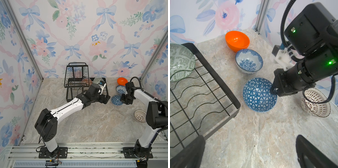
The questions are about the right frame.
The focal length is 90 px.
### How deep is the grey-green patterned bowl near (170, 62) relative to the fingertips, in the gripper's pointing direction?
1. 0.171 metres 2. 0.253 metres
2

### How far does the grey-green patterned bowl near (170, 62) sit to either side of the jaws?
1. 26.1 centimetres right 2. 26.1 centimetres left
2

